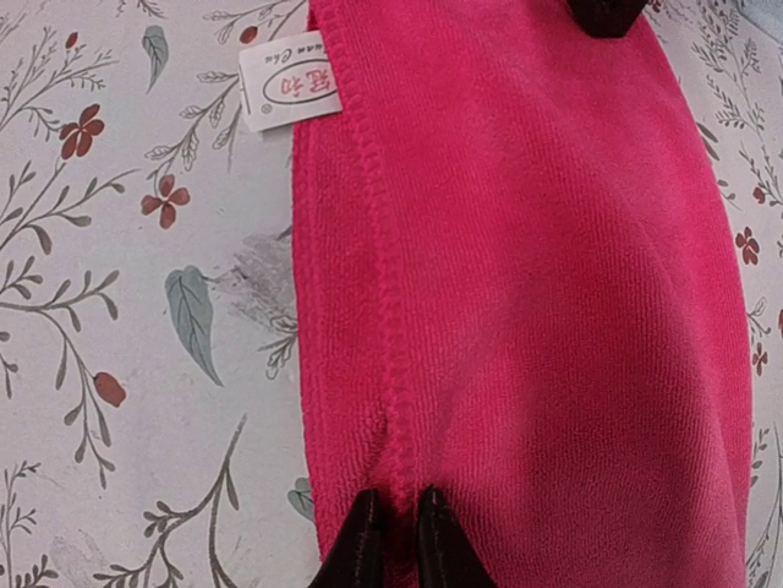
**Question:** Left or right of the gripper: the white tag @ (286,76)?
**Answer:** That's left.

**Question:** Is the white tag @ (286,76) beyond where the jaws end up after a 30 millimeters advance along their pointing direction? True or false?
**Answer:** true

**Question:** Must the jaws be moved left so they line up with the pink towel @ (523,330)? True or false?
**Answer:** false

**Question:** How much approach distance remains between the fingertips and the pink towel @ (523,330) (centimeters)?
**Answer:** Roughly 2.2 centimeters ahead of the tips.

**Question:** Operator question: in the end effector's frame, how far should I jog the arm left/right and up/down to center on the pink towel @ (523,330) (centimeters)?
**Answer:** You'd move 3.0 centimeters right and 3.7 centimeters up.

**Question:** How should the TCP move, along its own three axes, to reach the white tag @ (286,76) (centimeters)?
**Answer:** Go 3.3 centimeters left, 9.8 centimeters up and 6.6 centimeters forward.

